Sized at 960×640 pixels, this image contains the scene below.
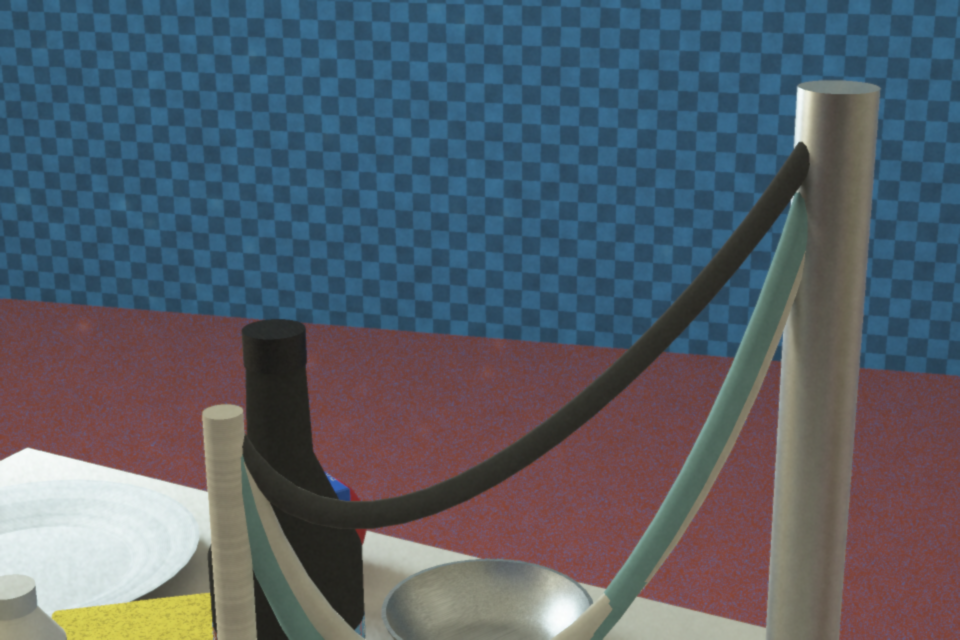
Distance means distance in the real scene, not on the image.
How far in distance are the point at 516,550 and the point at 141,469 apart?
3.027 feet

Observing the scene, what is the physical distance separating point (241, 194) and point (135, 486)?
3.163 m

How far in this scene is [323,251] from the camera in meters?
4.315

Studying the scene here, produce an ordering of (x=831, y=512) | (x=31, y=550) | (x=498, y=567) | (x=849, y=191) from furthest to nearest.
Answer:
(x=31, y=550)
(x=498, y=567)
(x=831, y=512)
(x=849, y=191)

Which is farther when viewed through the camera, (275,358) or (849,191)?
(275,358)

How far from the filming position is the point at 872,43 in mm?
3756

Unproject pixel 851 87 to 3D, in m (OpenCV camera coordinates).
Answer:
(0.123, -0.077, 0.507)

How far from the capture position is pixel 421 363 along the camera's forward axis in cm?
407.1

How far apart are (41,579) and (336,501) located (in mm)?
704

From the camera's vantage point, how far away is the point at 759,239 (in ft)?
1.670

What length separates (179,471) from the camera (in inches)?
134.51

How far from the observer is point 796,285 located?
520mm

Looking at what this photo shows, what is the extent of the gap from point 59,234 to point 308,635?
422.2 cm

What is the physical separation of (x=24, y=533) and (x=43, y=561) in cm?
5.4

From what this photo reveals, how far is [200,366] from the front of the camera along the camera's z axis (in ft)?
13.325

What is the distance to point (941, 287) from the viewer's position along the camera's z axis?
12.778 ft

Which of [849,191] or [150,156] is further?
[150,156]

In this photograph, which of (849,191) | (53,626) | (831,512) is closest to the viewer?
(849,191)

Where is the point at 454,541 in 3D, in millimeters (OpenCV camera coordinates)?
(-51, 444, 3080)

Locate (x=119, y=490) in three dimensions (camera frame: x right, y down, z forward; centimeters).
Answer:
(-28.8, 13.6, 122.5)

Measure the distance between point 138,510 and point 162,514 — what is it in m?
0.025

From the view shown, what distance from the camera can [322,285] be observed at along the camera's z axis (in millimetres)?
4349

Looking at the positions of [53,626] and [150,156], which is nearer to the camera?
[53,626]
